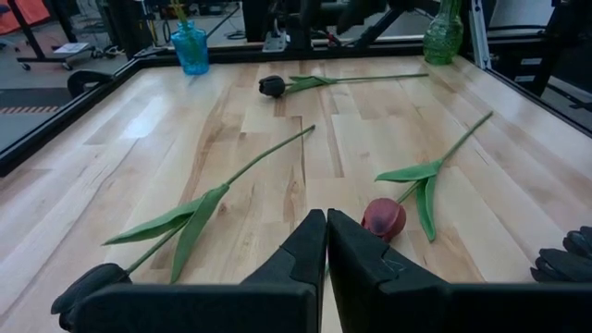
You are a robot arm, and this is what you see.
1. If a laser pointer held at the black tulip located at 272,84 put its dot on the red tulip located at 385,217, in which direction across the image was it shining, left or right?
right
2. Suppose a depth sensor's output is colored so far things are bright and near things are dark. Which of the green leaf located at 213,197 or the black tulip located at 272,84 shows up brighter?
the black tulip
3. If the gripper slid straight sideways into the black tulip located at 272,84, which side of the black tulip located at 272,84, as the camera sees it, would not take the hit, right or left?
left
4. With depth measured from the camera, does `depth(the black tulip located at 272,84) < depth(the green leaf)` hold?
no
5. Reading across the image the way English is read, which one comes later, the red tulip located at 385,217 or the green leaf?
the red tulip
